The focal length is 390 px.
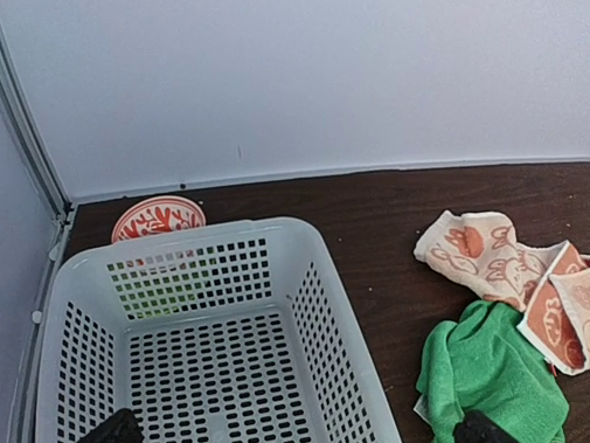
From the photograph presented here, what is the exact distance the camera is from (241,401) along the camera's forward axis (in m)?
0.354

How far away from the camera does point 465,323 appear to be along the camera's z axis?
15.19 inches

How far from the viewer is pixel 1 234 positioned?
41.8cm

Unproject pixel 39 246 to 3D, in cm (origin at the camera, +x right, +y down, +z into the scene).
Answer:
(-39.4, 3.5, 51.8)

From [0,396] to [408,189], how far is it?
0.634 metres

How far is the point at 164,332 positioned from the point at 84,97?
0.338m

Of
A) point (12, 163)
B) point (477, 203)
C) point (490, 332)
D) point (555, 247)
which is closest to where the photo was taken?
point (490, 332)

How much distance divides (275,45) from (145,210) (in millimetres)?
271

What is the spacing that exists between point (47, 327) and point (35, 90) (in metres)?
0.351

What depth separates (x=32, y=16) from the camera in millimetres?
378

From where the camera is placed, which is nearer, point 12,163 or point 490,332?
point 490,332

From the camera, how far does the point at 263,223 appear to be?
38.8cm

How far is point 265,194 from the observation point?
574 mm

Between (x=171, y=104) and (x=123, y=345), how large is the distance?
0.323 m

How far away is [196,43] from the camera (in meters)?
0.460

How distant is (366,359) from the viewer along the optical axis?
0.934 ft

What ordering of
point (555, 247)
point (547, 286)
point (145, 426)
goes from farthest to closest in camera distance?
point (555, 247) → point (547, 286) → point (145, 426)

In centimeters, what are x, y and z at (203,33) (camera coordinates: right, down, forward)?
(-11.5, -23.9, 45.2)

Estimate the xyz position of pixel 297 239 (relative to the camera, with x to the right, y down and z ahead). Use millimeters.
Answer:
(2, 17, 384)

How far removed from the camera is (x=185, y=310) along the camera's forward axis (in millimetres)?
415

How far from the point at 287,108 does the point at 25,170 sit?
406 mm

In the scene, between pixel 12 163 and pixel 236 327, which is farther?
pixel 12 163

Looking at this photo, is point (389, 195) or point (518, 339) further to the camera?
point (389, 195)
